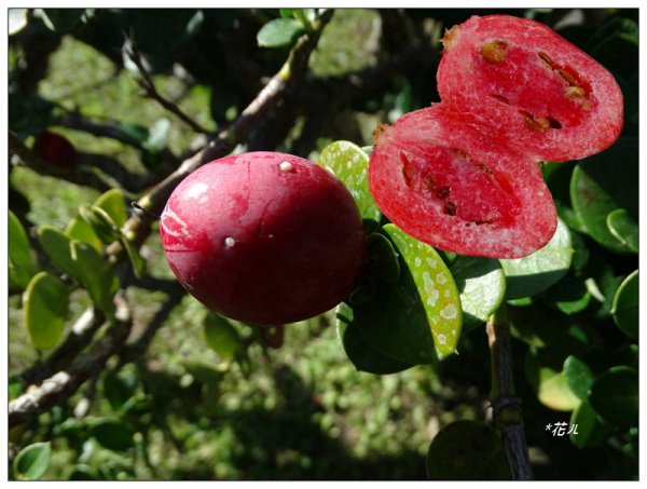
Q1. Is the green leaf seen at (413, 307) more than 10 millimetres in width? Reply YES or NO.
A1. YES.

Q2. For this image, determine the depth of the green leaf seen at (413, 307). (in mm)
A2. Around 217 millimetres.

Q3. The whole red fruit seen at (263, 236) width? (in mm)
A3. Around 32 millimetres.

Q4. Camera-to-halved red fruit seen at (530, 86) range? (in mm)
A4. Around 237 millimetres.

